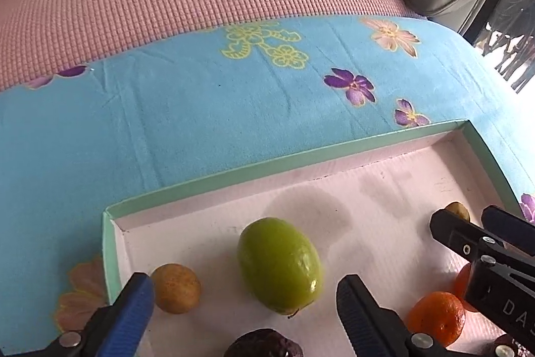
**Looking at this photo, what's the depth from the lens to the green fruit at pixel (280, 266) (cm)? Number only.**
13.9

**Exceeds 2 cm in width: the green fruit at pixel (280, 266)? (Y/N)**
Y

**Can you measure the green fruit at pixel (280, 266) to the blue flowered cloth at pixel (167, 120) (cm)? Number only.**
13.5

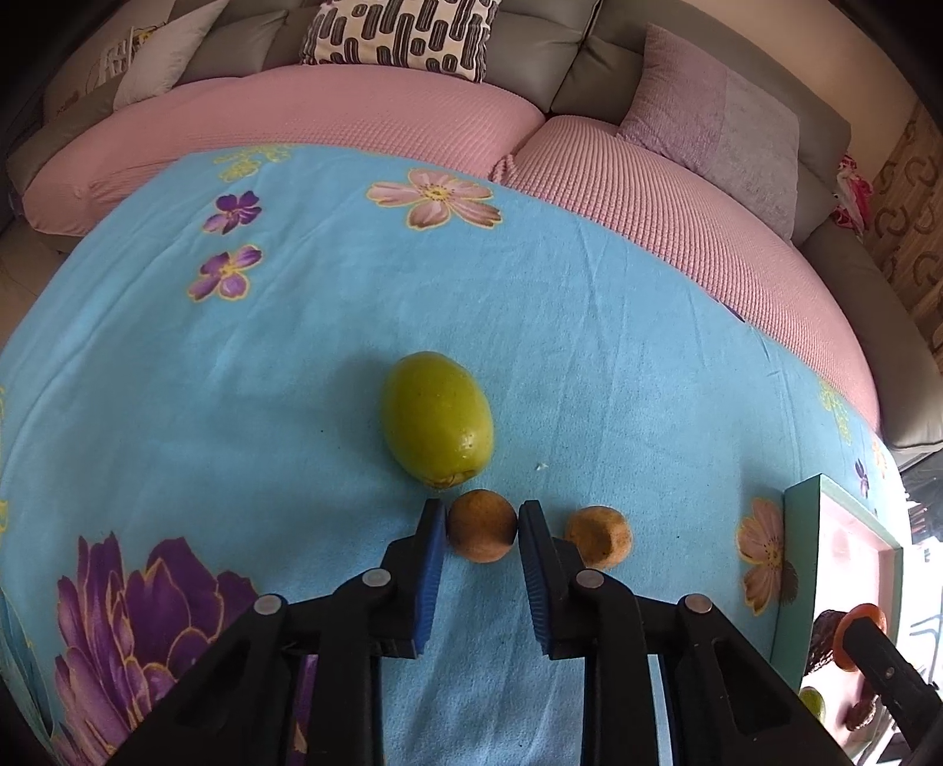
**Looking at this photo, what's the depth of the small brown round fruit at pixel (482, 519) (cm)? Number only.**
11.1

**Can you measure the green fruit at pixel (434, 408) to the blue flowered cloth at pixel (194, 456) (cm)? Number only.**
9.8

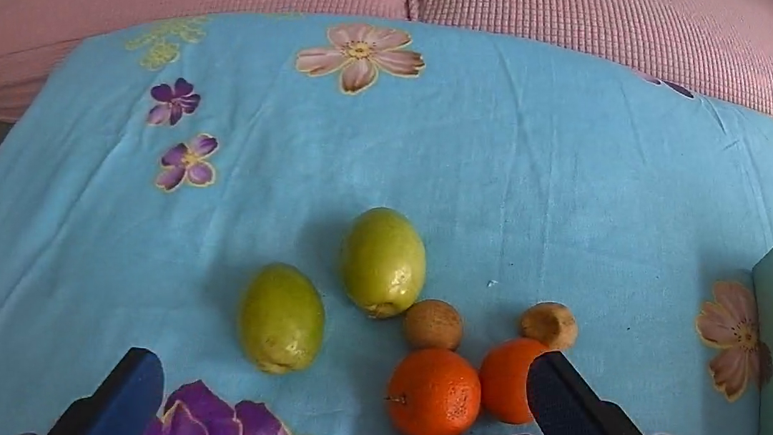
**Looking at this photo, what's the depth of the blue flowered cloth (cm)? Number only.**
25.8

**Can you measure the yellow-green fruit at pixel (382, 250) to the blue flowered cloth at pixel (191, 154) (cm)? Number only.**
14.2

